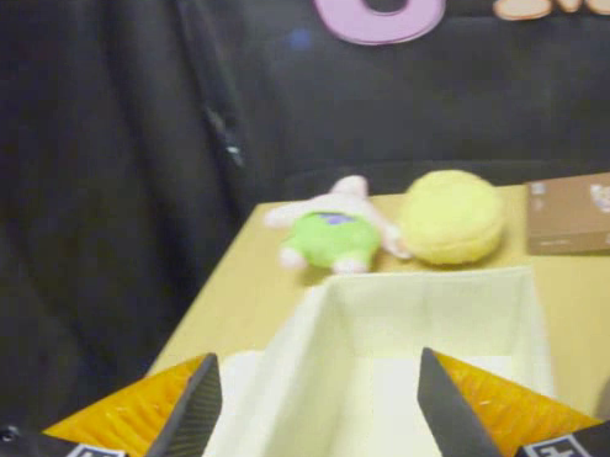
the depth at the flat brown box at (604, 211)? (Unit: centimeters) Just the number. 49.5
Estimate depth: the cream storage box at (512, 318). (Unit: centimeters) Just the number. 36.3
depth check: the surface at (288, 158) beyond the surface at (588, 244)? yes
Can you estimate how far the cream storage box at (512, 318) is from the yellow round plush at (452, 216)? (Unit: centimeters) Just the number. 22.0
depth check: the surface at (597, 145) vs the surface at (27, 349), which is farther surface at (597, 145)
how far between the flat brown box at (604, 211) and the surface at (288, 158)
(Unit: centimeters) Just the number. 78.3
